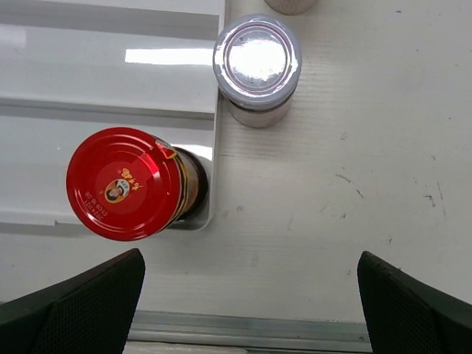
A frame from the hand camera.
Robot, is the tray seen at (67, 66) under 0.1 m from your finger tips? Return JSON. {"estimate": false}
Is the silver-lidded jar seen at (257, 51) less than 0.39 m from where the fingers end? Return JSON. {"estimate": true}
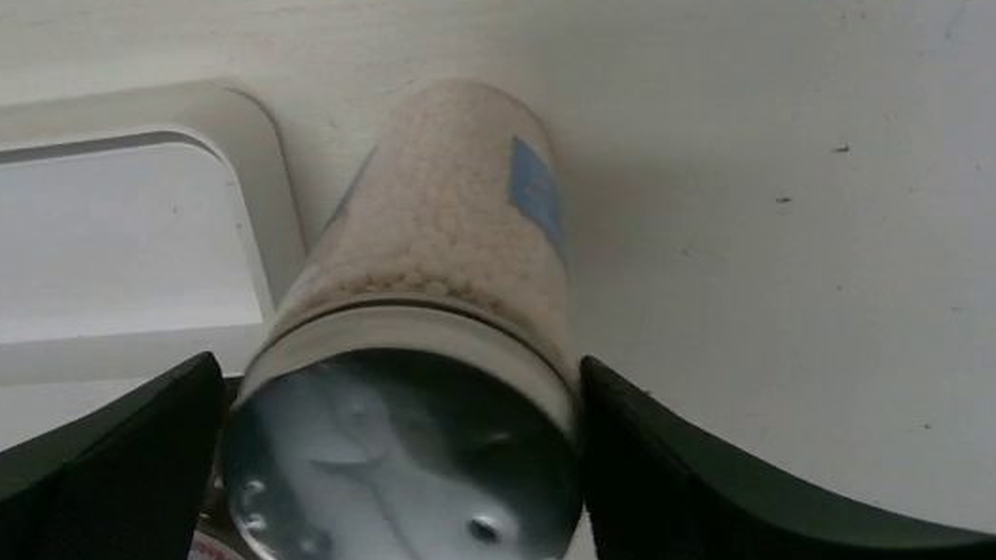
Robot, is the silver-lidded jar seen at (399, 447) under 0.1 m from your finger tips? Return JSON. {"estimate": true}
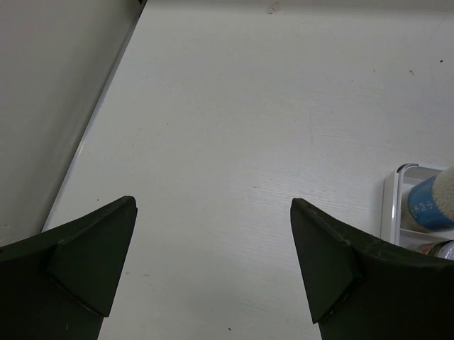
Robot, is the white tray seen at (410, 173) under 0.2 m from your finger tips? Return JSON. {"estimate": false}
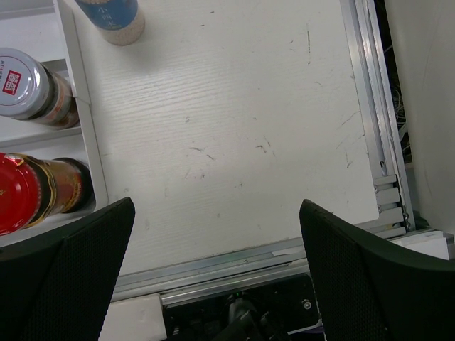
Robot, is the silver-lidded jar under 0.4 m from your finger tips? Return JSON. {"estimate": true}
